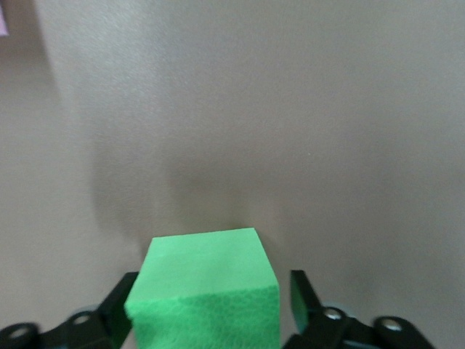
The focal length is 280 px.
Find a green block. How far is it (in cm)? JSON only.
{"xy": [205, 290], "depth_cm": 10.4}
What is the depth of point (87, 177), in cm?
15.4
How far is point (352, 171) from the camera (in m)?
0.163
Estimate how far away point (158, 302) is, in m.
0.101
